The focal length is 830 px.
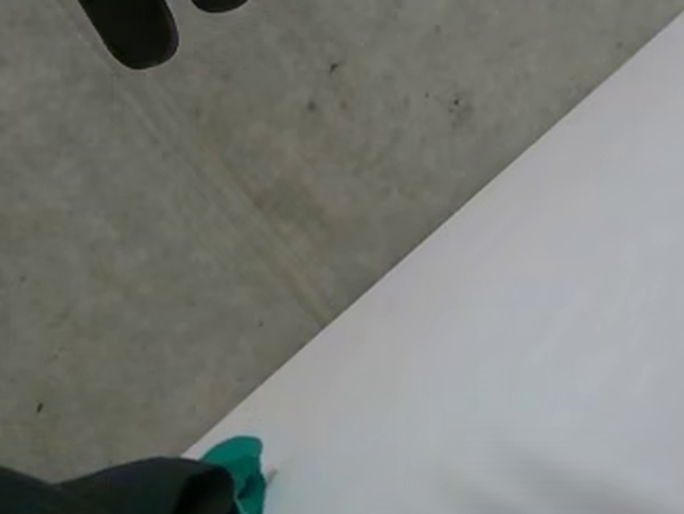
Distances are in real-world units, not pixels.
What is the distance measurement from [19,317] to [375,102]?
32.6 cm

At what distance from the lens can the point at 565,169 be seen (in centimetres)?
64.2

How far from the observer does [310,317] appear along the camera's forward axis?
71.2 cm

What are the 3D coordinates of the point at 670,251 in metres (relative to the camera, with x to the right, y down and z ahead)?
(0.174, -0.003, 0.420)

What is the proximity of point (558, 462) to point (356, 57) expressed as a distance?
1.506 feet

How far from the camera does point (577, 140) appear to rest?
2.249 ft

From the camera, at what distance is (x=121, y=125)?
0.66 meters

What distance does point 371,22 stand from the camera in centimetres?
71.6

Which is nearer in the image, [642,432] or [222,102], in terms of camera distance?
[642,432]

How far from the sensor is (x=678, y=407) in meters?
0.32

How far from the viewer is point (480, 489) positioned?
14.32 inches

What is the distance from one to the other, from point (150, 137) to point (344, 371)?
0.781ft

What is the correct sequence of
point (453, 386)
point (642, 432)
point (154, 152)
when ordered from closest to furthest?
point (642, 432), point (453, 386), point (154, 152)

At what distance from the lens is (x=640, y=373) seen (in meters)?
0.35

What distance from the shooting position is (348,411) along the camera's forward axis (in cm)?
52.9

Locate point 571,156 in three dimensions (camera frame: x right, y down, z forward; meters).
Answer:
(0.188, -0.082, 0.660)

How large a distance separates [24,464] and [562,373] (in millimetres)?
434

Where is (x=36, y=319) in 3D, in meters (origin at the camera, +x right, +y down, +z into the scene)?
(-0.221, 0.046, 0.645)

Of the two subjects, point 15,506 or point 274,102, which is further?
point 274,102

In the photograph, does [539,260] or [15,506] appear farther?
[539,260]

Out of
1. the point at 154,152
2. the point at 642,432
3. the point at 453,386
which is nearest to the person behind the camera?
the point at 642,432

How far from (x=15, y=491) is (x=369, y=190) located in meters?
0.41

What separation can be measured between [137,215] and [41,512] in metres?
0.33
